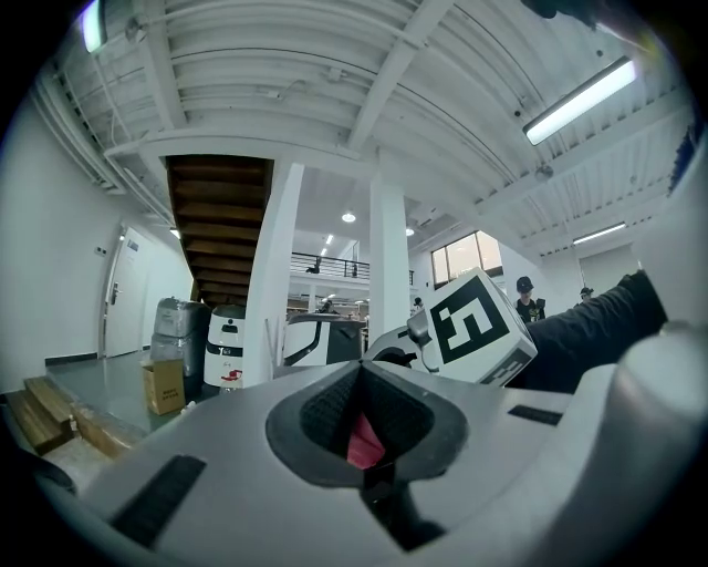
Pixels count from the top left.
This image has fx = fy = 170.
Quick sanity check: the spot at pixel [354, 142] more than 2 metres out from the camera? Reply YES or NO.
NO.
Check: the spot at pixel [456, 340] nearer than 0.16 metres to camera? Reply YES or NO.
YES.
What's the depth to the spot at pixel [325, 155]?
1.27 metres.
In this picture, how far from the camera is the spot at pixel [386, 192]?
1.34 metres.
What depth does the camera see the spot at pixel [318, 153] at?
1.24 metres.
